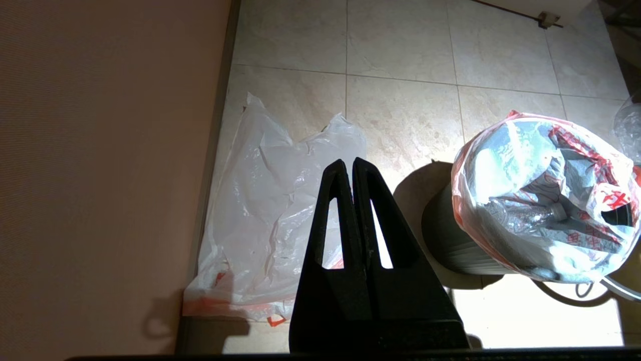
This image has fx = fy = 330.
> Who is nearer to the camera, point (x=39, y=273) or point (x=365, y=72)?
(a) point (x=365, y=72)
(b) point (x=39, y=273)
b
> Is point (x=40, y=102) more remote from the camera than point (x=302, y=233)?
(a) Yes
(b) No
b
> What's the depth of point (x=231, y=313) in this frame?
(a) 1215 mm
(b) 121 mm
(c) 564 mm
(d) 262 mm
c
> Which of point (x=577, y=248) and point (x=429, y=28) is at the front, depth-wise?
(a) point (x=577, y=248)
(b) point (x=429, y=28)
a
